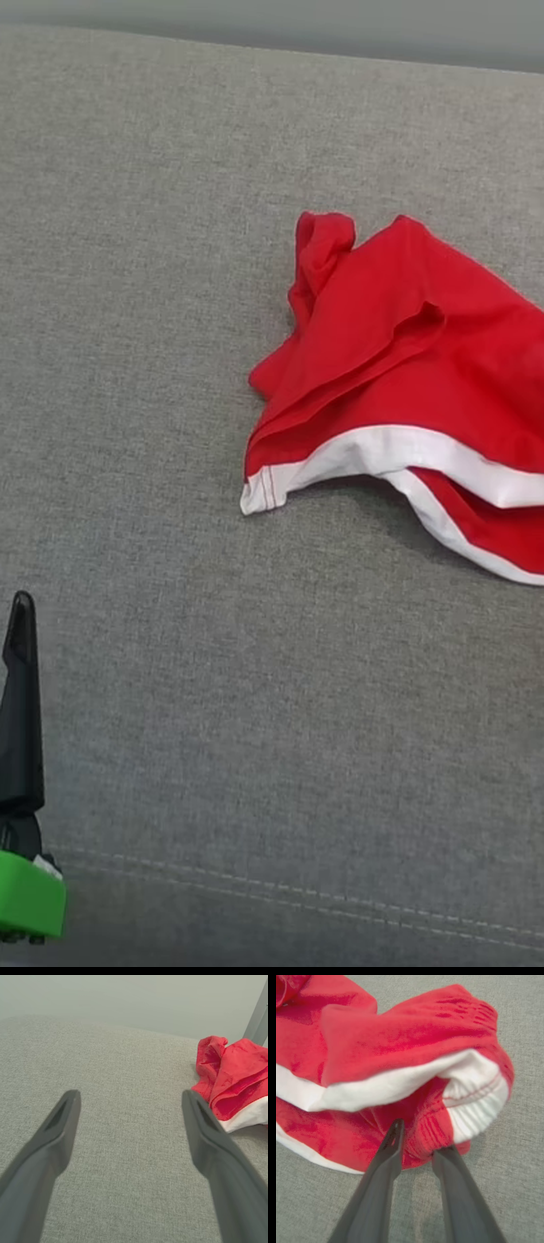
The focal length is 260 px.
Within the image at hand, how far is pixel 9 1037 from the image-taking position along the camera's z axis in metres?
0.39

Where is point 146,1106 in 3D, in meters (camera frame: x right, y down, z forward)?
(0.014, -0.003, 0.292)

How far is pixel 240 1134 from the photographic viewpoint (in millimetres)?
282

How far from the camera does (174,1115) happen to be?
0.29 meters

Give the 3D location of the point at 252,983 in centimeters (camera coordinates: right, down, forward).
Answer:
(33.1, -35.1, 68.5)

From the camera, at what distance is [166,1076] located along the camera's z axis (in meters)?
0.35

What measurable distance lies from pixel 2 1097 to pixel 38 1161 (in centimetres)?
23.6

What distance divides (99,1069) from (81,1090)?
0.171 feet

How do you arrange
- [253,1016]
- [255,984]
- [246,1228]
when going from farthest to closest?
[253,1016]
[255,984]
[246,1228]

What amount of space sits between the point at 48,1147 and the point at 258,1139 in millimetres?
260

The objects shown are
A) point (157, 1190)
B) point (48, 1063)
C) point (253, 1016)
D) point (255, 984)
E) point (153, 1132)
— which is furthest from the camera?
point (253, 1016)

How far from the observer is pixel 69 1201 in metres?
0.20

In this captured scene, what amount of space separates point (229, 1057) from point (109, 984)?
538 millimetres

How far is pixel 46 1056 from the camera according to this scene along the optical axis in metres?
0.35

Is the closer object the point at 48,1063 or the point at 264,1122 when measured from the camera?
the point at 264,1122

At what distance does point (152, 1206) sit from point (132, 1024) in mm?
666

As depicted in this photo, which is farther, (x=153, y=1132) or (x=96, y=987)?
(x=96, y=987)

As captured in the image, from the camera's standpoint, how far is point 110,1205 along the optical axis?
0.21m

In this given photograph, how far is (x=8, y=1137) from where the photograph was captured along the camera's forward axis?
23.5 centimetres

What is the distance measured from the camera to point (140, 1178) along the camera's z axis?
22.7 centimetres

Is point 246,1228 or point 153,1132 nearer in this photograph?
point 246,1228

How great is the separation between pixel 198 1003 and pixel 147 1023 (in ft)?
0.53

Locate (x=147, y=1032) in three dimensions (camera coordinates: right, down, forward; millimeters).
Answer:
(26, -149, 481)
